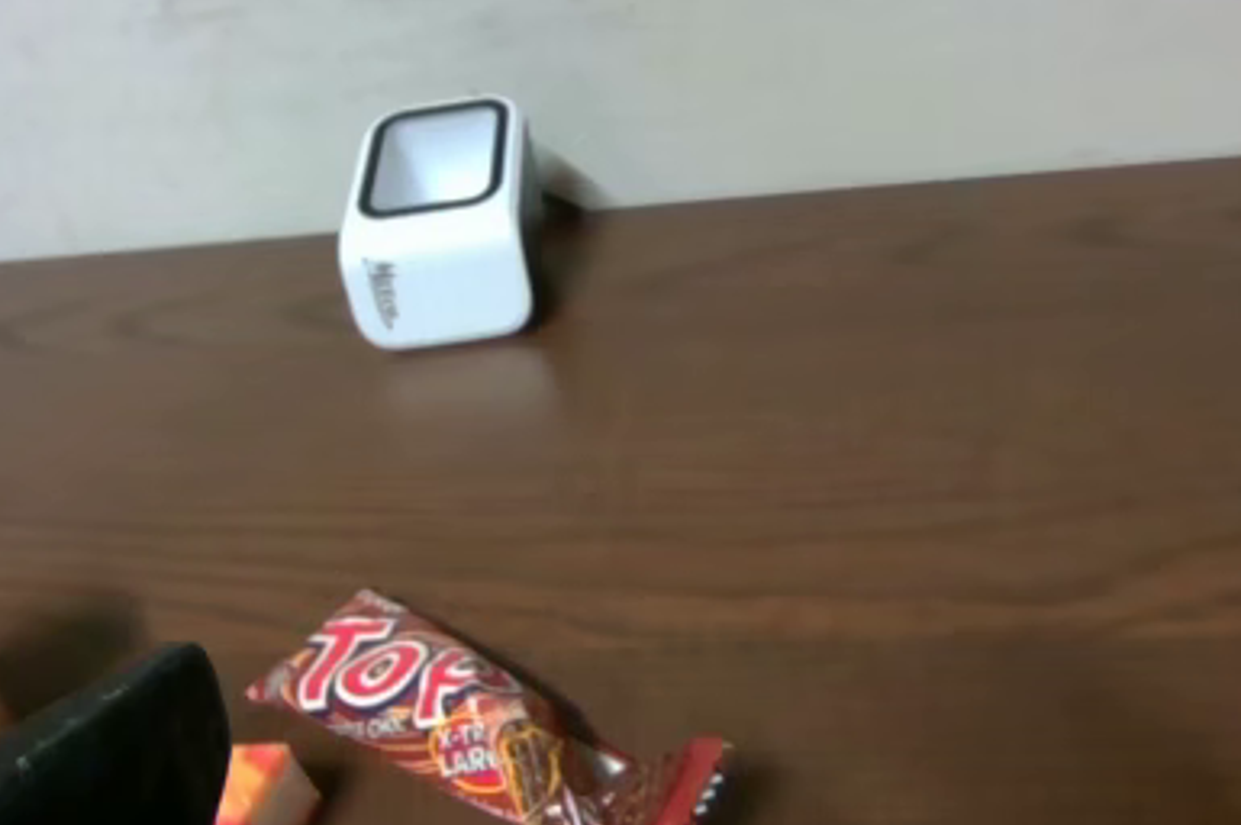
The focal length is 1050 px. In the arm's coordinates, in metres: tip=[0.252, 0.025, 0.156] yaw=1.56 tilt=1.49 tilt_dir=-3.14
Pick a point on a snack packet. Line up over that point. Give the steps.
Snack packet: at (385, 675)
Spot straight below the gripper: below the image
Offset right in the image ≈ -0.120 m
Offset up in the image ≈ 0.141 m
Image right, in the arm's axes = (cos(yaw), sin(yaw)) = (cos(1.56), sin(1.56)) = (0.011, 1.000)
Image up, in the arm's axes = (-sin(yaw), cos(yaw)) = (-1.000, 0.011)
Move = offset right · image right + offset up · image up = -0.120 · (0.011, 1.000) + 0.141 · (-1.000, 0.011) = (-0.142, -0.118) m
Target = tip + move = (0.252, 0.025) + (-0.142, -0.118) = (0.110, -0.093) m
Length of the move = √((-0.142)² + (-0.118)²) = 0.185 m
Lined up before the move (within 0.02 m)? 0.185 ≥ 0.02, so no
